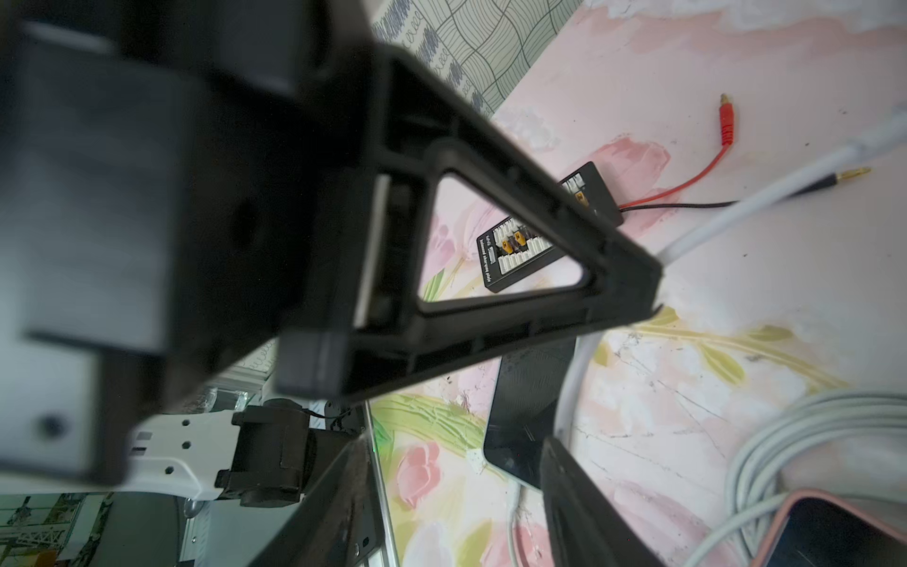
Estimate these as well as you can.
the phone at column 530, row 430 ahead of fingertips along the gripper's pointing direction	4.7in
hand lateral shift for the phone at column 530, row 430	right 2.6in
